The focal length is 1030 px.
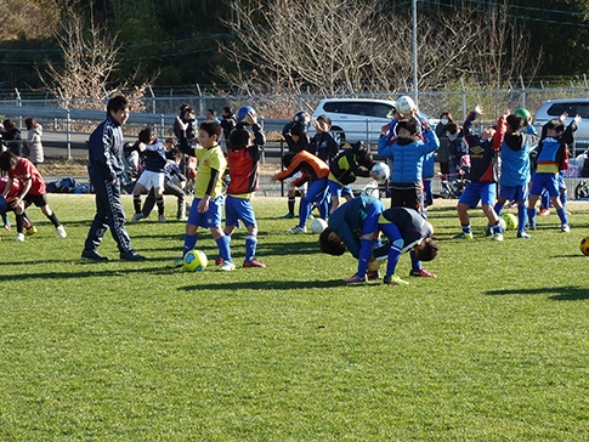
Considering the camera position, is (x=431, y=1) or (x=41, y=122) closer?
(x=41, y=122)

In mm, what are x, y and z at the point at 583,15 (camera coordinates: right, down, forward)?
(13315, -9482, 47024)

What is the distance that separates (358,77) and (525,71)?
1131 cm

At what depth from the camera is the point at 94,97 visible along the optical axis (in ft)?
142

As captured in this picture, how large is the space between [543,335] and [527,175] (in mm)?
6579

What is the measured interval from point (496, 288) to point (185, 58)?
48.6 metres

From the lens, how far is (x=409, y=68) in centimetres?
4118

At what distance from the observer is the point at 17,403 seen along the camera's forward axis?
6.39 meters

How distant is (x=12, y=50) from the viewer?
62.5 metres

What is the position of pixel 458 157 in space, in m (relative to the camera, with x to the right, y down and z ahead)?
(3.78, -1.47, 23.60)

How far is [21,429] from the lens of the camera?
5.91 metres

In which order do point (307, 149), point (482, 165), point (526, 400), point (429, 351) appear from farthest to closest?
point (307, 149) → point (482, 165) → point (429, 351) → point (526, 400)

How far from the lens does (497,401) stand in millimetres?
6295

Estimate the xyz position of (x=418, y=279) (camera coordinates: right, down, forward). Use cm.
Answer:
(130, 62, 1077)

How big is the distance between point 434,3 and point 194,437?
149 ft

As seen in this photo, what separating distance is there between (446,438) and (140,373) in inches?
93.1

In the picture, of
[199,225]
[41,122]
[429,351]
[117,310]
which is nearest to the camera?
[429,351]

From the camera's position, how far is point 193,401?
21.0ft

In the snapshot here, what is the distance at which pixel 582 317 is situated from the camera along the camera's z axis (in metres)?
8.70

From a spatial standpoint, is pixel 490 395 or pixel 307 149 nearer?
pixel 490 395

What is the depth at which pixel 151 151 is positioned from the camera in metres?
16.2

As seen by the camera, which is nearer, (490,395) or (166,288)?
(490,395)

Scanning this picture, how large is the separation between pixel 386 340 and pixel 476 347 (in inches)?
27.7
